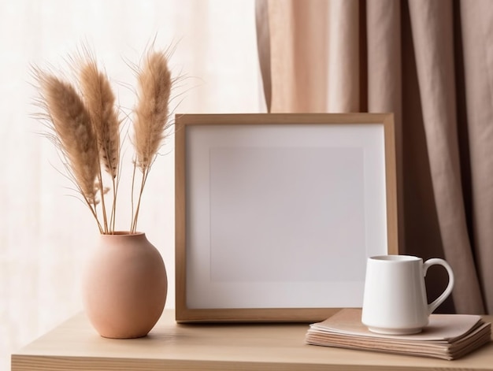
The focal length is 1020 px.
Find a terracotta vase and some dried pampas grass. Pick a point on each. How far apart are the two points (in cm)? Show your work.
Terracotta vase: pixel (124, 286), depth ≈ 137.4 cm
Dried pampas grass: pixel (101, 128), depth ≈ 140.3 cm
Gap in the image plane ≈ 21.6 cm
Depth gap = 140.3 - 137.4 = 2.9 cm
Distance = √(gap in the image plane² + depth gap²) = √(21.6² + 2.9²) = 21.8 cm
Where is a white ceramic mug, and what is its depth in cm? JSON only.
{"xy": [399, 294], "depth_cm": 131.1}
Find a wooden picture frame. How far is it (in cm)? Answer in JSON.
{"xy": [280, 213], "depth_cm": 149.5}
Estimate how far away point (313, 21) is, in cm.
167.1
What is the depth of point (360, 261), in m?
1.486
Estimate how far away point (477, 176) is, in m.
1.574
